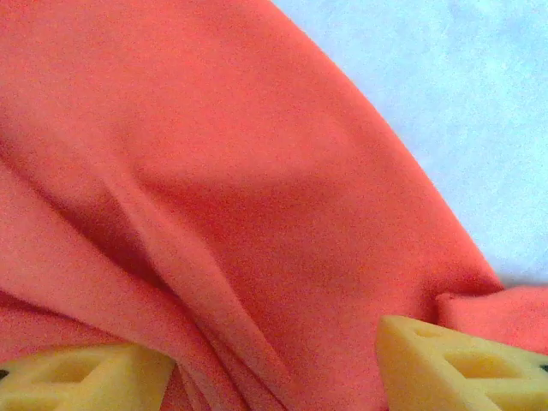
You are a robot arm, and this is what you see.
[request] depth of the point at (316, 279)
Give it in mm. Number only.
[reply] 97
[request] What's the as-the-crow-flies distance from the point at (520, 199) to the point at (406, 274)? Give it in mm. Number only.
[reply] 48
[request] How far does the point at (44, 223) sit from the point at (316, 279)? Give it in mm. Number only.
[reply] 70
[request] Report the depth value at the point at (44, 223). Give it in mm. Number only.
[reply] 75
